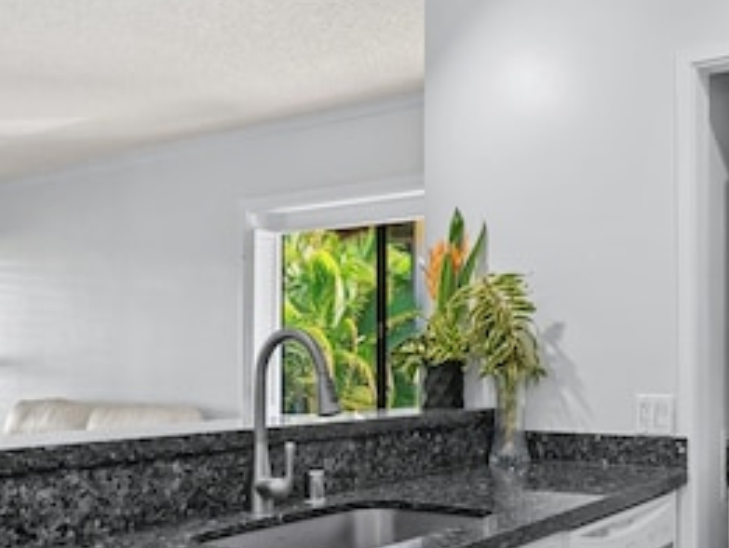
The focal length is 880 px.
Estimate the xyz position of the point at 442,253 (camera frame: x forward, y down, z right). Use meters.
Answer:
(2.76, -0.06, 0.25)

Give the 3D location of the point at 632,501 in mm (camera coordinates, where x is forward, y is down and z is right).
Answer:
(1989, 542, 634)

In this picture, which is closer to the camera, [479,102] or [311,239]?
[479,102]

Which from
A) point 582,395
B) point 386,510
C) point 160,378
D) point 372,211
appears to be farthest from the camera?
point 160,378

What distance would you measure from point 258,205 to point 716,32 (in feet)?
10.1

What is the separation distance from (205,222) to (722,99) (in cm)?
339

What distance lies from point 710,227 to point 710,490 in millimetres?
760

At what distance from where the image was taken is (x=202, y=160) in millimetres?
5413

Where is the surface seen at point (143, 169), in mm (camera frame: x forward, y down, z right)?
(5738, -597, -1245)

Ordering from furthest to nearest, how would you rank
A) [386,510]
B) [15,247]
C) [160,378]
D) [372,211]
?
[15,247], [160,378], [372,211], [386,510]

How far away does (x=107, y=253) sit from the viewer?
5906 mm

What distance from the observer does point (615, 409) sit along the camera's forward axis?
8.06 feet

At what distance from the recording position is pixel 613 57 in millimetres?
2556

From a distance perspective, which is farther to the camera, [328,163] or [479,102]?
[328,163]

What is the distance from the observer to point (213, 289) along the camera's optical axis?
5.24 m

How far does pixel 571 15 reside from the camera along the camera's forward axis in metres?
2.67

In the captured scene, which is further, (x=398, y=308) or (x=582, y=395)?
(x=398, y=308)

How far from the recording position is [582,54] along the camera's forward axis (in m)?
2.63

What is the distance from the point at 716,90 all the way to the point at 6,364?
5.47m

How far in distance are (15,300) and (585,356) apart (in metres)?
4.93

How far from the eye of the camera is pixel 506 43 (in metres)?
2.81

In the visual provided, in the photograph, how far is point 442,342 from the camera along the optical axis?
265 cm

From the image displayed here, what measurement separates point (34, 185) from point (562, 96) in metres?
4.61
